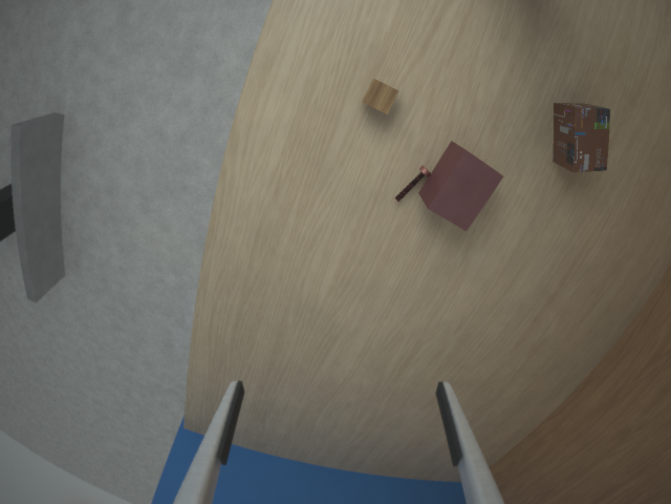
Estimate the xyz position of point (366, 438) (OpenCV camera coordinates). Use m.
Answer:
(0.066, 0.396, 0.669)

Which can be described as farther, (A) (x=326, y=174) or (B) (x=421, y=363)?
(B) (x=421, y=363)

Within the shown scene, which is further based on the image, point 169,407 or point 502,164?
point 169,407

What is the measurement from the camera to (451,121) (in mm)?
375

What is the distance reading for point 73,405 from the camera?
1.885m

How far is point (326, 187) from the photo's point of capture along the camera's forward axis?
42.0 centimetres

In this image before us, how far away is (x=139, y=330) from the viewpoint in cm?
144.7

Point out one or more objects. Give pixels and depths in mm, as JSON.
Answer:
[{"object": "bolt", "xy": [413, 183], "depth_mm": 403}, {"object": "cube", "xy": [380, 96], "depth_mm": 340}, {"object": "box", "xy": [581, 137], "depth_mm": 322}, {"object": "block", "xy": [459, 186], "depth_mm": 357}]

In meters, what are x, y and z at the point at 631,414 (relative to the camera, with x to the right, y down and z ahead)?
(0.553, 0.302, 0.435)

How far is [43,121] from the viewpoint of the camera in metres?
0.870

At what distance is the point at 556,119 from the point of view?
0.355 meters

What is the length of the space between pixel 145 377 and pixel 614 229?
79.58 inches

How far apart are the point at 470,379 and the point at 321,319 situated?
303mm

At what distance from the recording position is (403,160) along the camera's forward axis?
40.0 cm

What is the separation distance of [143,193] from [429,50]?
3.712 ft

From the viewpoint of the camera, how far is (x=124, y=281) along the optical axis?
1.319 meters

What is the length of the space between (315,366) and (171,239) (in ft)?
2.974

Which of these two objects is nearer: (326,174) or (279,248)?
(326,174)
